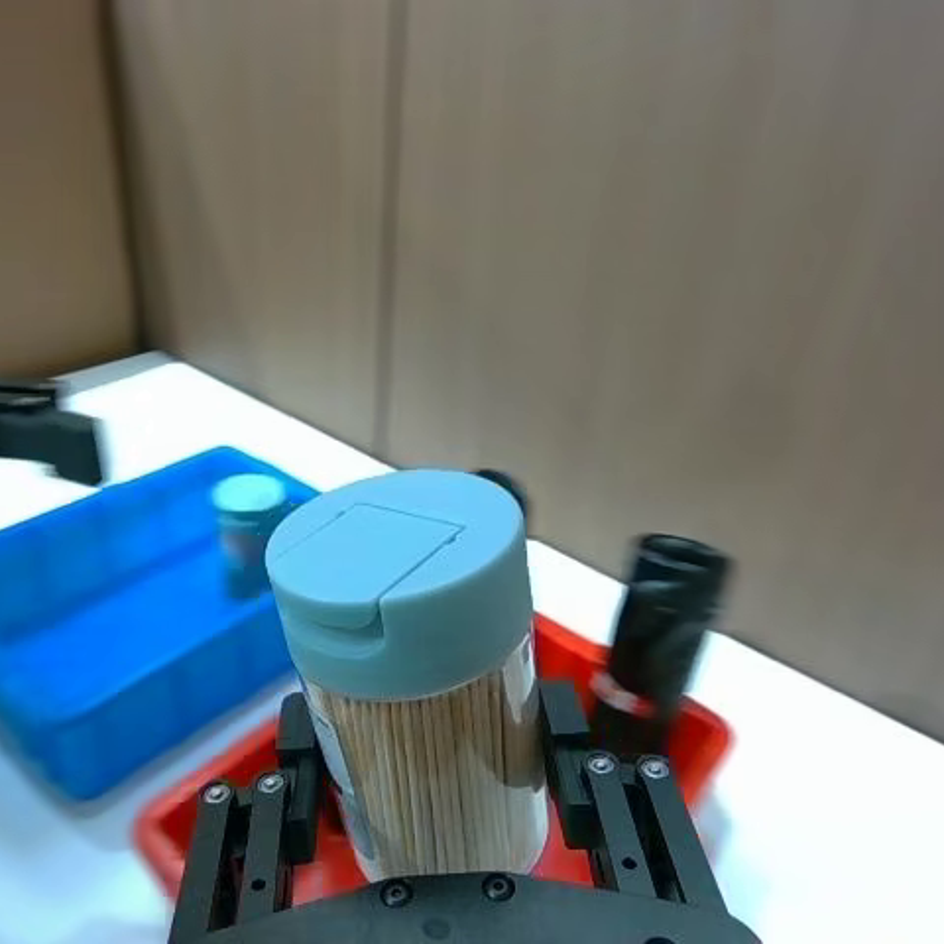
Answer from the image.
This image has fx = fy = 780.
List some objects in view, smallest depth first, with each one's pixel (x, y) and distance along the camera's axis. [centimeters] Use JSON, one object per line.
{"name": "red plastic tray", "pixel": [164, 828], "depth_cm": 32.2}
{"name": "black bottle", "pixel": [677, 585], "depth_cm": 33.9}
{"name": "small blue-capped bottle", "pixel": [248, 508], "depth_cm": 50.6}

